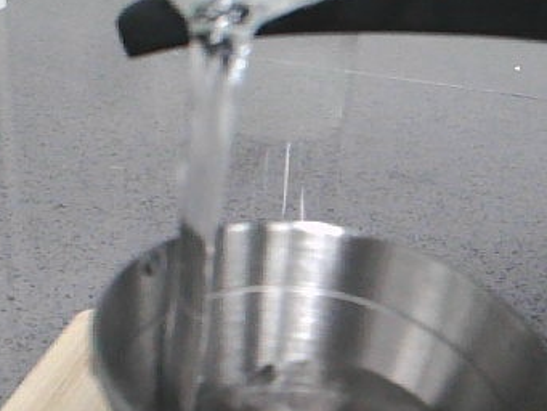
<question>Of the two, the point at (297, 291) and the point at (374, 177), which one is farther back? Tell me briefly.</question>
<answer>My answer is the point at (374, 177).</answer>
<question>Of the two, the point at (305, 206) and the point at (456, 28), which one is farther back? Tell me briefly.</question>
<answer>My answer is the point at (305, 206).</answer>
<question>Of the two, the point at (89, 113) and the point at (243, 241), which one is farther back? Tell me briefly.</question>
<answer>My answer is the point at (89, 113).</answer>
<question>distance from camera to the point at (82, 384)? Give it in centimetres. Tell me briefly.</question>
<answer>29.5 cm.</answer>
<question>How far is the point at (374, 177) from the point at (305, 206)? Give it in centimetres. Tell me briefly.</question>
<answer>Looks like 7.1 cm.</answer>
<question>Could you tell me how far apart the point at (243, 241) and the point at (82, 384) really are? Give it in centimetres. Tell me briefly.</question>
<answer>21.2 cm or so.</answer>
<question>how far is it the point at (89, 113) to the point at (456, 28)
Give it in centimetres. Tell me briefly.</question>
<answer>Straight line: 51.7 cm.</answer>
